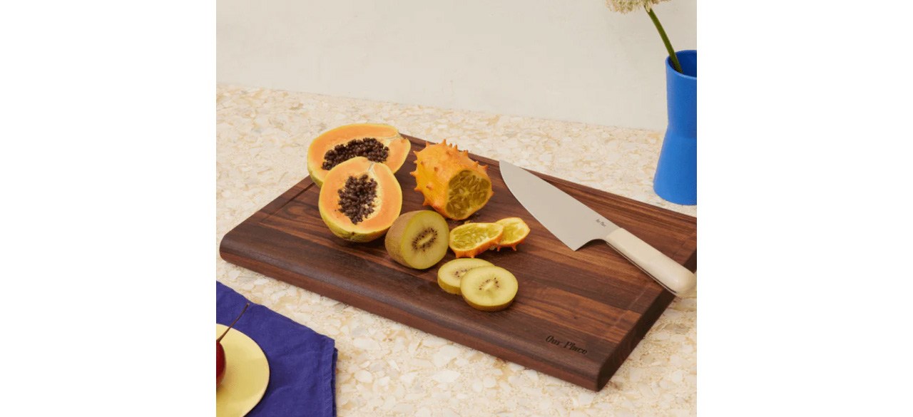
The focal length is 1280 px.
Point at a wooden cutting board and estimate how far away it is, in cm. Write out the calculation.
Pixel: (551, 276)
Opposite edges: (222, 243), (672, 297)
Apparent span = √((672 − 222)² + (297 − 243)²) = 453 px
Actual span ≈ 44.3 cm
Distance = focal length × actual span ÷ apparent span = 1280 × 44.3 ÷ 453 = 125.2 cm
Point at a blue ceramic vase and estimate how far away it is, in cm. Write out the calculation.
Pixel: (680, 134)
Opposite edges: (677, 202), (684, 52)
Apparent span = √((684 − 677)² + (202 − 52)²) = 150 px
Actual span ≈ 16.4 cm
Distance = focal length × actual span ÷ apparent span = 1280 × 16.4 ÷ 150 = 139.9 cm
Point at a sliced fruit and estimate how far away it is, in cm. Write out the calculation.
Pixel: (356, 146)
Opposite edges: (308, 156), (408, 140)
Apparent span = √((408 − 308)² + (156 − 140)²) = 101 px
Actual span ≈ 11.3 cm
Distance = focal length × actual span ÷ apparent span = 1280 × 11.3 ÷ 101 = 143.2 cm
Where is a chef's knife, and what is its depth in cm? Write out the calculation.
Pixel: (592, 229)
Opposite edges: (502, 176), (692, 287)
Apparent span = √((692 − 502)² + (287 − 176)²) = 220 px
Actual span ≈ 22.7 cm
Distance = focal length × actual span ÷ apparent span = 1280 × 22.7 ÷ 220 = 132.1 cm
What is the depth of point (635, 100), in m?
1.579
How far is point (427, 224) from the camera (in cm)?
126.8
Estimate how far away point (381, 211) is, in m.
1.314
